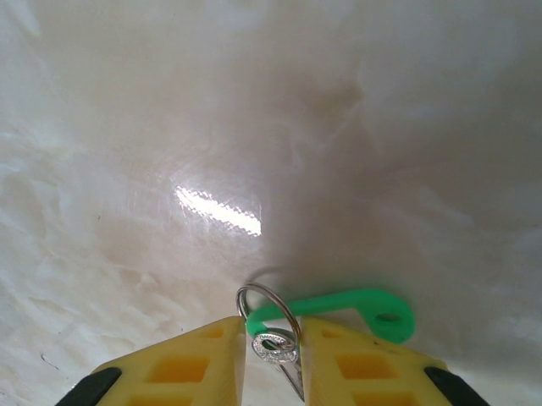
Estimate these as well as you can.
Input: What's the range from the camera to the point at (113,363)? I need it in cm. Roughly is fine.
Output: That's 7 centimeters.
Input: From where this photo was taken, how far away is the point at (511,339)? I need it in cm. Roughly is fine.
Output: Estimated at 8 centimeters.
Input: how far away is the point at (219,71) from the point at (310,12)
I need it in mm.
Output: Best guess: 23 millimeters.
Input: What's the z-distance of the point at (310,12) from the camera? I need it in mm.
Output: Roughly 64 millimeters.
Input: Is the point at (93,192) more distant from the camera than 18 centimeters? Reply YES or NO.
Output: NO
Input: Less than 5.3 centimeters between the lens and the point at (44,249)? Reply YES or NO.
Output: NO
